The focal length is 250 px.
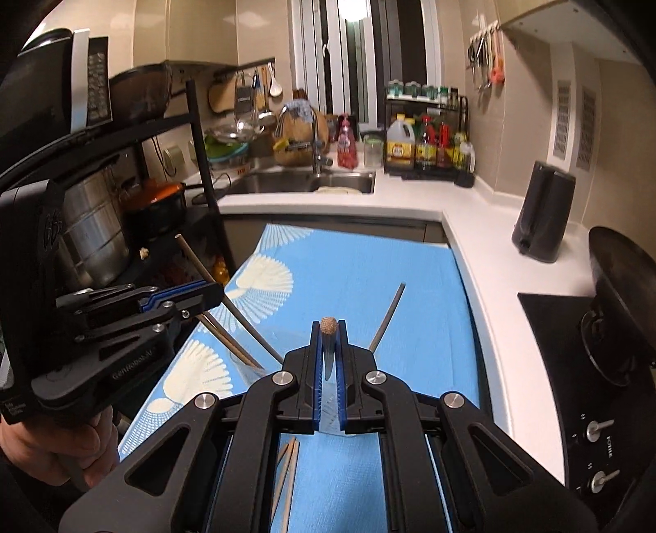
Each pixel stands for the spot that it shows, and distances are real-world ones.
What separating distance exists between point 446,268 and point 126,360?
61.7 centimetres

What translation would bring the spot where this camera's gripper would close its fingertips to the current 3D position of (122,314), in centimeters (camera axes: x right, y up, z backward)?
(-15.0, 0.4, -0.7)

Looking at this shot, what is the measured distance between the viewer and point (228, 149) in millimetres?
1105

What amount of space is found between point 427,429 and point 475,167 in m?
1.150

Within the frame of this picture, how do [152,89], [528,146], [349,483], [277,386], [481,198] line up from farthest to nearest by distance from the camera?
[481,198] > [528,146] > [152,89] > [349,483] > [277,386]

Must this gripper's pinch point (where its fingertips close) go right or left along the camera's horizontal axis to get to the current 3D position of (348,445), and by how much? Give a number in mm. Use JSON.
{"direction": "right", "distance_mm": 27}

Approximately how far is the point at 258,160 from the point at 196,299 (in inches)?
53.90

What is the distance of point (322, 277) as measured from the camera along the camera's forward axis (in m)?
0.569

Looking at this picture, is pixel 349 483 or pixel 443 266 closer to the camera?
pixel 349 483

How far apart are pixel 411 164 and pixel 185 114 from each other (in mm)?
945

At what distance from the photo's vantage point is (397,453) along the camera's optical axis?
0.160 ft

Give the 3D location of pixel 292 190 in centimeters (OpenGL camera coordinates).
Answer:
(-15.4, 34.9, -107.5)

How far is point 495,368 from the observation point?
0.300 meters

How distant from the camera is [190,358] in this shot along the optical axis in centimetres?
39.7

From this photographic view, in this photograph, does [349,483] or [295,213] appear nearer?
[349,483]

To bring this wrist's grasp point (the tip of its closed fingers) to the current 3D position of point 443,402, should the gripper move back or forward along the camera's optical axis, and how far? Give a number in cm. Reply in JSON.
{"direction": "back", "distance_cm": 6.4}

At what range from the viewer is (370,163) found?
1.203m

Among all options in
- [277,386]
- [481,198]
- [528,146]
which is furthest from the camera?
[481,198]

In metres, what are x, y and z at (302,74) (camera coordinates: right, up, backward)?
(-0.139, 1.083, -1.094)

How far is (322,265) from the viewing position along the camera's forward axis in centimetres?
60.1

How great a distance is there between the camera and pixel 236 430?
0.181 feet

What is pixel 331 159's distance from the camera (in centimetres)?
110.8

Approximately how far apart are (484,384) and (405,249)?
0.393 meters

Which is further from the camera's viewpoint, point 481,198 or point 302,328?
point 481,198

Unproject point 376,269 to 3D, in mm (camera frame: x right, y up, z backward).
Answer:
(114, 0, -575)

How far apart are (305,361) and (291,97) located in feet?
4.587

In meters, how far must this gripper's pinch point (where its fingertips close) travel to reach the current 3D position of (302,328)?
0.340
